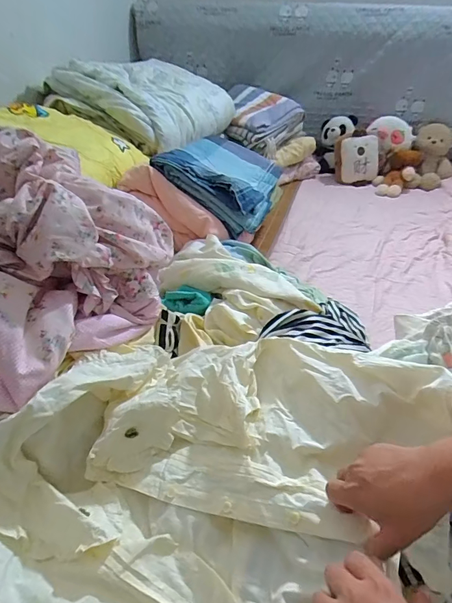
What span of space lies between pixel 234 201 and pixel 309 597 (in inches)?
29.41

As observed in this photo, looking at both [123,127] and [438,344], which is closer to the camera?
[438,344]

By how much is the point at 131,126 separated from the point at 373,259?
76.9 cm

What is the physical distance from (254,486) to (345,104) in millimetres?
1778

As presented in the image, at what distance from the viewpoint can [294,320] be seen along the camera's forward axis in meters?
0.73

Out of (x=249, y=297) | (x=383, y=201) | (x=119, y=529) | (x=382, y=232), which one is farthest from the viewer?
(x=383, y=201)

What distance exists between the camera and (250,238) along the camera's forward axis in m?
0.97

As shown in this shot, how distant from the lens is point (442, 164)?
5.108 ft

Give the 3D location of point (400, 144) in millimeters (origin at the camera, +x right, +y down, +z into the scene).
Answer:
(701, -630, 1547)

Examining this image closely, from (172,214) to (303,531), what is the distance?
0.69 metres

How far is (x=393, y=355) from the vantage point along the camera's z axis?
521 mm

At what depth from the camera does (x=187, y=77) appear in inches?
52.03

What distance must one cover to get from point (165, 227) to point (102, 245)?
14.6cm

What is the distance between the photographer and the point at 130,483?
1.672ft

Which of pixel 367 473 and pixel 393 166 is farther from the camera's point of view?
pixel 393 166

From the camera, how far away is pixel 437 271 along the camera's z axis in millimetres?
1058

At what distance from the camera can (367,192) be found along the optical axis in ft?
4.89

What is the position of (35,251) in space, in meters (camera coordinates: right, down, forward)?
(-0.242, -0.063, 0.489)

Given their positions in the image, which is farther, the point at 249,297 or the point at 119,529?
the point at 249,297

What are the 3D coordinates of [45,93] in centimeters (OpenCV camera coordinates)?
(-56.5, -65.1, 120.3)

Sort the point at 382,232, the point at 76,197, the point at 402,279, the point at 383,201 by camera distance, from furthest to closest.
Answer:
the point at 383,201 → the point at 382,232 → the point at 402,279 → the point at 76,197

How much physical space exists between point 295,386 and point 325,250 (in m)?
0.68

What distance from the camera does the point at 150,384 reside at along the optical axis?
55.8 centimetres
